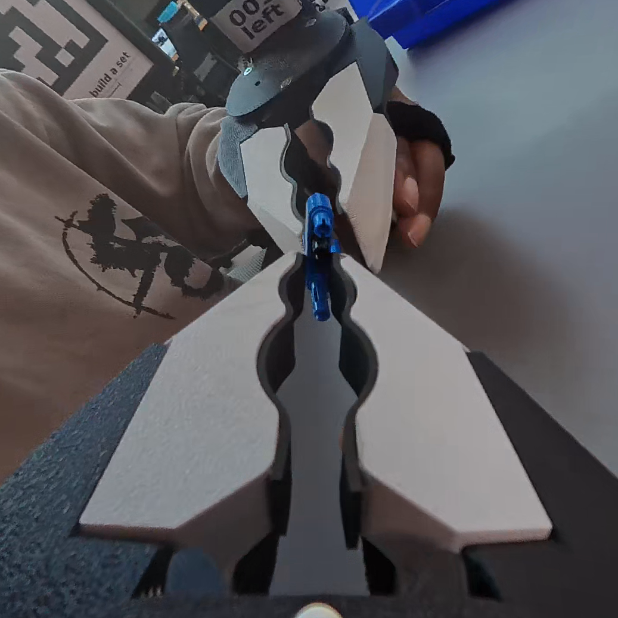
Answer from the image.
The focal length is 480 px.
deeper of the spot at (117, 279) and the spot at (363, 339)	spot at (117, 279)
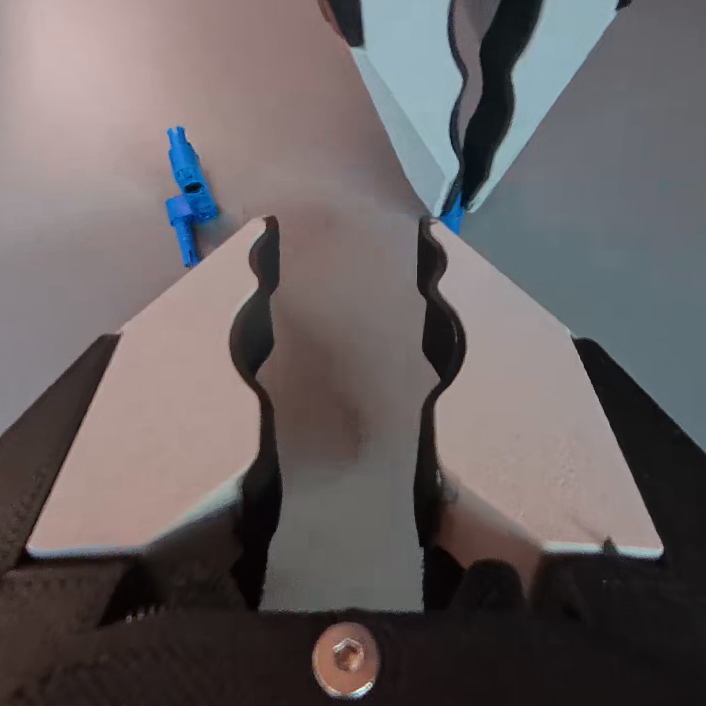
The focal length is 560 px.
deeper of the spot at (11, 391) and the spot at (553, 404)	spot at (11, 391)
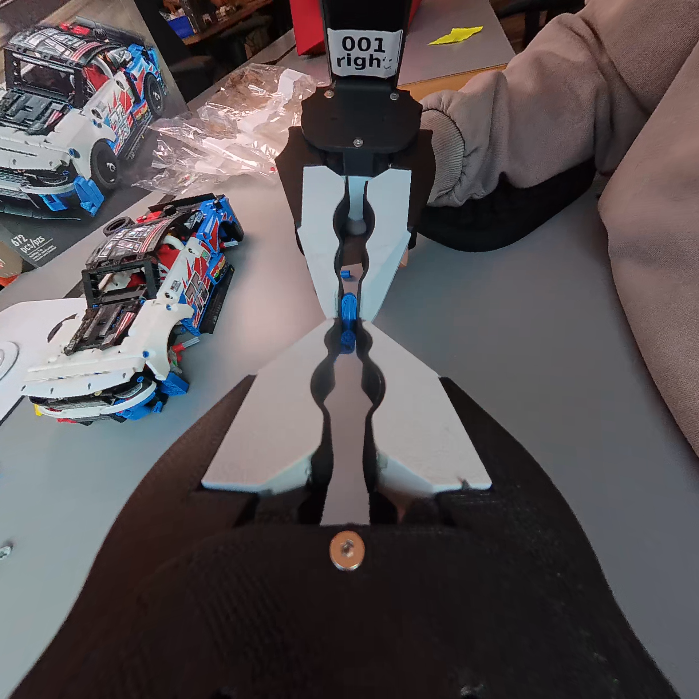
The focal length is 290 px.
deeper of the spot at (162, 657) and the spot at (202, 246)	spot at (202, 246)
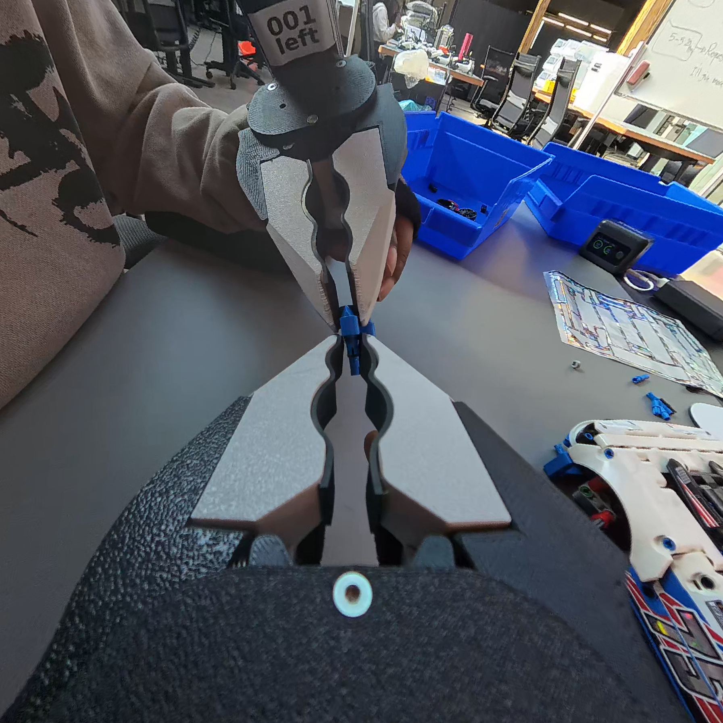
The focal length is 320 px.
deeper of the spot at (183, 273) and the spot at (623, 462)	spot at (183, 273)
